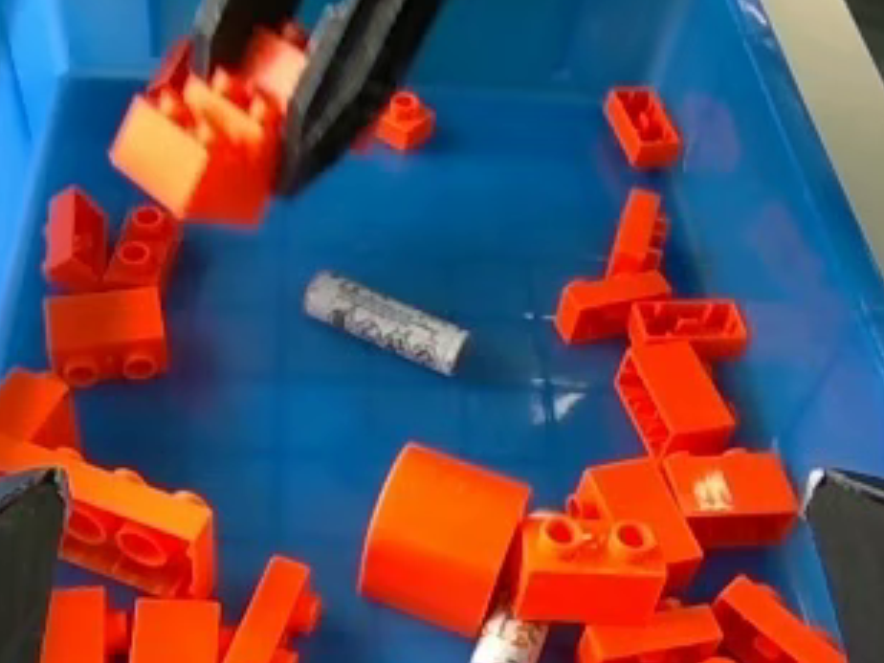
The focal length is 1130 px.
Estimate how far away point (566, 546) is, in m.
0.22
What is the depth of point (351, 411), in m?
0.28
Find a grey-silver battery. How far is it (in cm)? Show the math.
Position in the image: (380, 320)
Opposite edges: (309, 290), (459, 354)
Size in the image = sqrt((459 - 309)^2 + (354 - 290)^2) = 163 px
True size ≈ 4.4 cm
Depth = focal length * true size / size in the image = 1130 * 4.4 / 163 = 30.5 cm
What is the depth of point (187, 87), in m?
0.26
